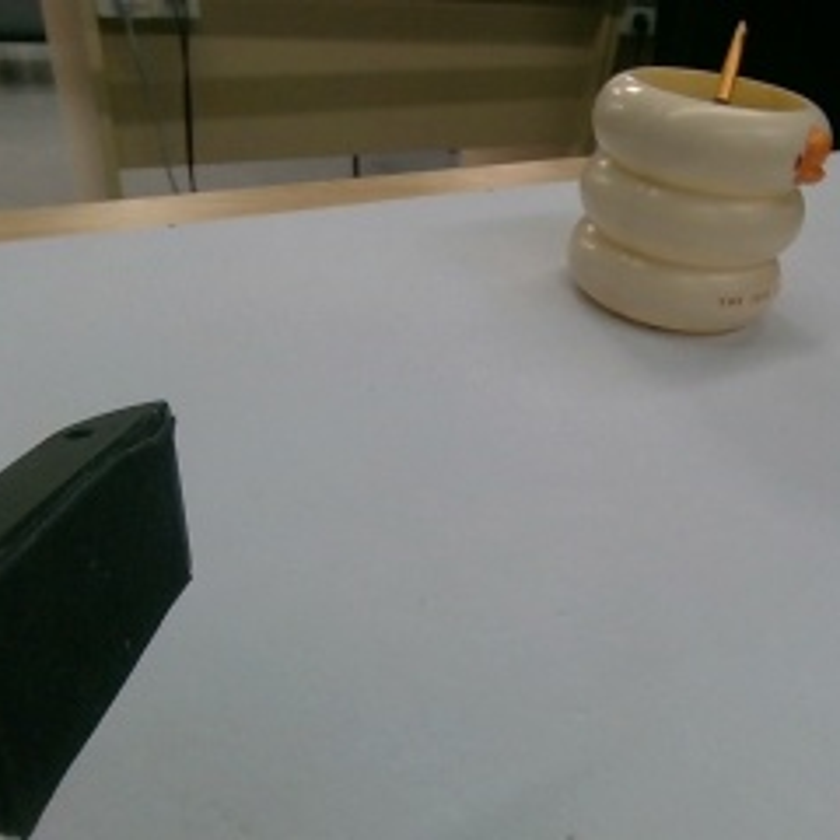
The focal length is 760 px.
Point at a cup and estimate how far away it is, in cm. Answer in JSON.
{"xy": [691, 197], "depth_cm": 31.7}
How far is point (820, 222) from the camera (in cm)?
51.6
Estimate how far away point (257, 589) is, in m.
0.204
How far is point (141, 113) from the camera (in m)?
1.417
